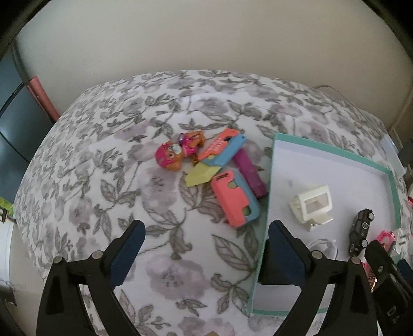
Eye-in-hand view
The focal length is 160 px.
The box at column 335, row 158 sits 200 millimetres from the camera.
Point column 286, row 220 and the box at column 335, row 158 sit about 146 millimetres from each other.
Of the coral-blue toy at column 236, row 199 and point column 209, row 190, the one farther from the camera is point column 209, row 190.
